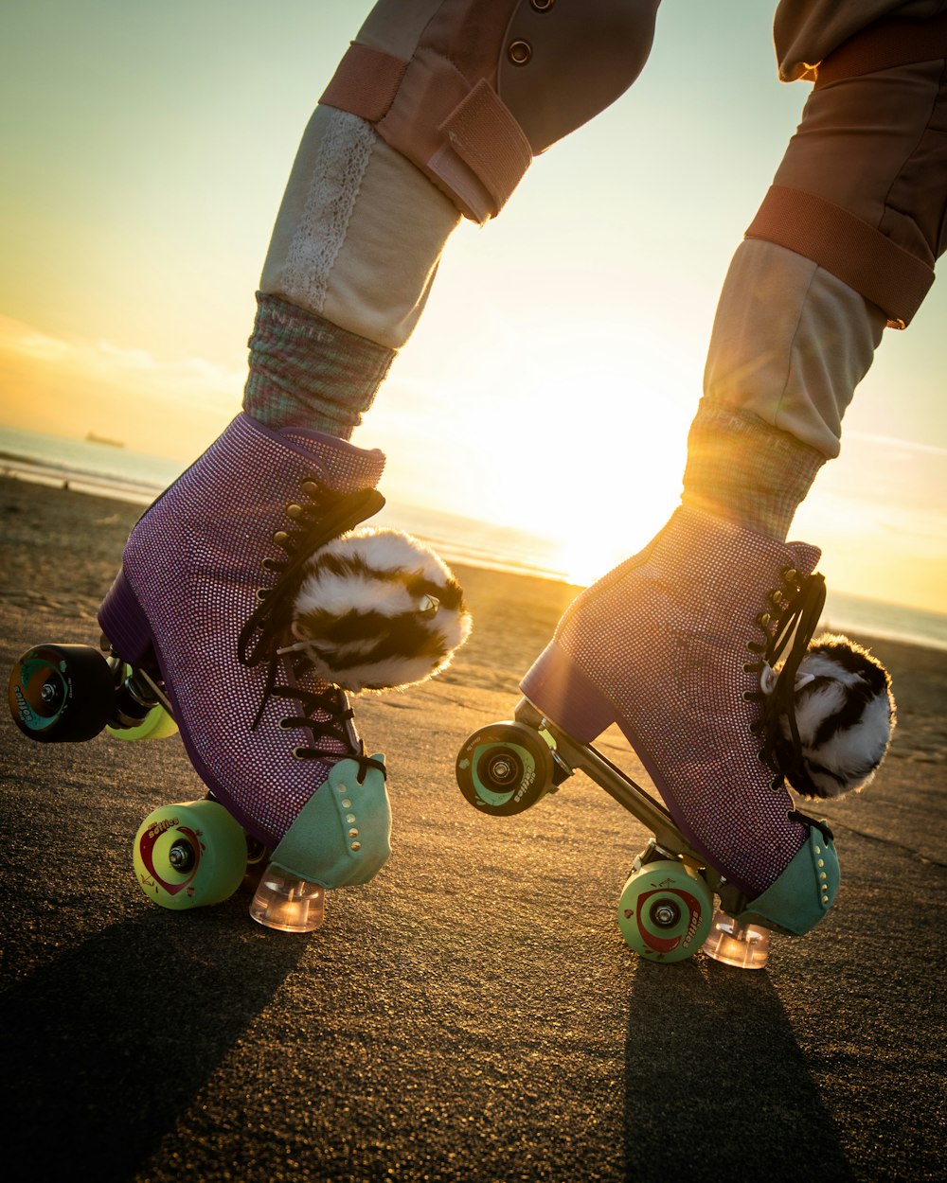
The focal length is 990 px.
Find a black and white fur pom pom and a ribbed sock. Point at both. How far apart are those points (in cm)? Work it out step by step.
Black and white fur pom pom: pixel (378, 611), depth ≈ 55.1 cm
Ribbed sock: pixel (311, 370), depth ≈ 58.3 cm
Difference in the image plane ≈ 14.8 cm
Depth difference = 58.3 - 55.1 = 3.2 cm
Total distance = sqrt(difference in the image plane^2 + depth difference^2) = sqrt(14.8^2 + 3.2^2) = 15.1 cm
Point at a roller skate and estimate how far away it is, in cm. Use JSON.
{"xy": [255, 667], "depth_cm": 58.0}
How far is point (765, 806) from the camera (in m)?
0.612
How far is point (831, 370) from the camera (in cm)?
62.2
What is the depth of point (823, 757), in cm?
62.3
